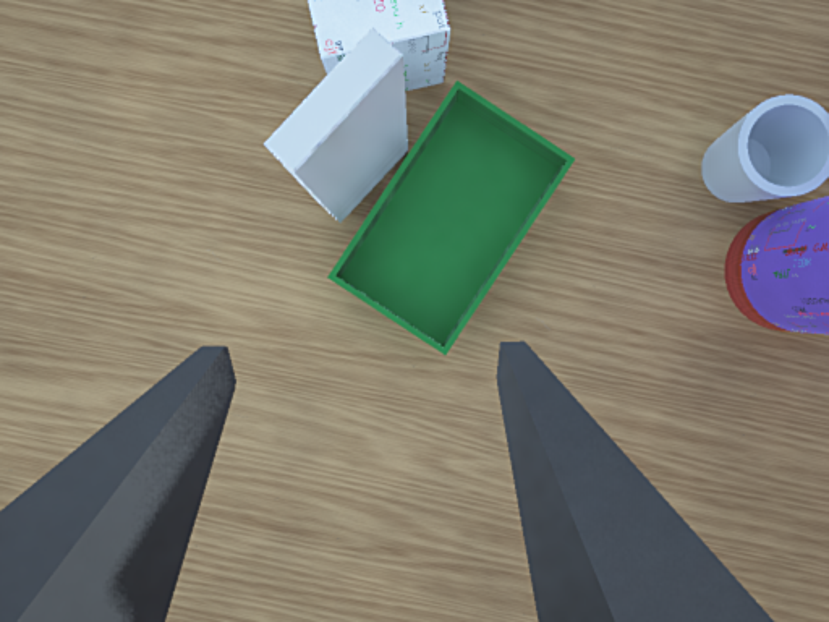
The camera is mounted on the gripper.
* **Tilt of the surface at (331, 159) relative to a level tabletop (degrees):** 90°
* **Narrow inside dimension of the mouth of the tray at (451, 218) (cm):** 6.9cm
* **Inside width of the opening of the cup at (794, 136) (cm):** 4.0cm
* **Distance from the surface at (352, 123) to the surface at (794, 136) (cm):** 23.3cm
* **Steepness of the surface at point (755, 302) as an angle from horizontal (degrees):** 89°
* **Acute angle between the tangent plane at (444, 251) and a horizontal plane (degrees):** 0°
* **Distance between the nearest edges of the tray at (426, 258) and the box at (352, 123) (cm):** 0.5cm
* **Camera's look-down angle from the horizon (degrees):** 89°
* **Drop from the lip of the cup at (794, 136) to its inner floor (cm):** 3.5cm
